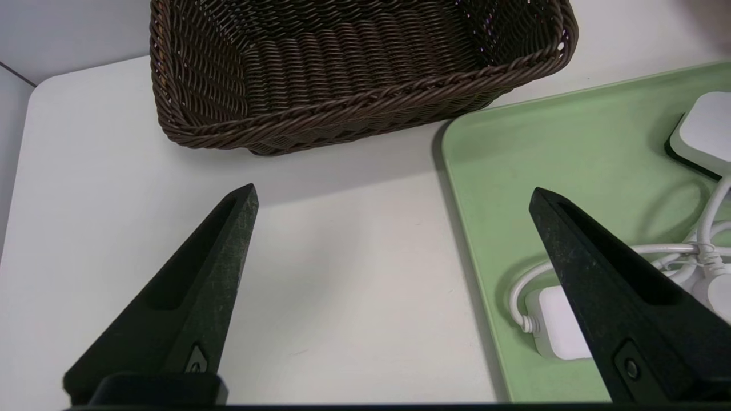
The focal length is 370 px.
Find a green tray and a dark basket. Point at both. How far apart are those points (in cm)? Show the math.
Green tray: pixel (572, 143), depth ≈ 32.1 cm
Dark basket: pixel (288, 76), depth ≈ 36.8 cm
Offset in the image plane ≈ 27.0 cm
Depth offset = 36.8 - 32.1 = 4.7 cm
Distance = √(offset in the image plane² + depth offset²) = √(27.0² + 4.7²) = 27.4 cm
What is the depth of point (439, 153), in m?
0.335
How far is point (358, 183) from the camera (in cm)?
33.4
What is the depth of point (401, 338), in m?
0.286
